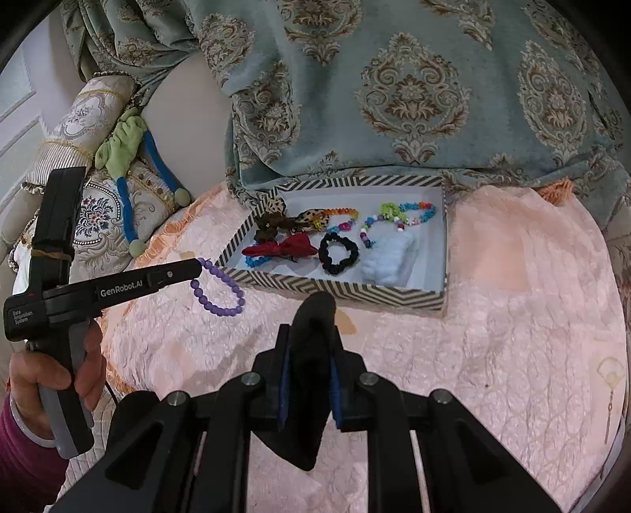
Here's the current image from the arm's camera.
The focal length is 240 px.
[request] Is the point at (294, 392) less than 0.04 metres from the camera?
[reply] Nope
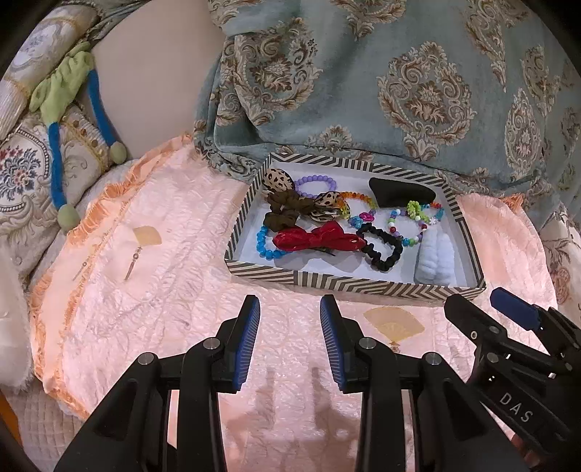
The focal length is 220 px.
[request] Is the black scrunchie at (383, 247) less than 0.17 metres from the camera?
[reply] Nope
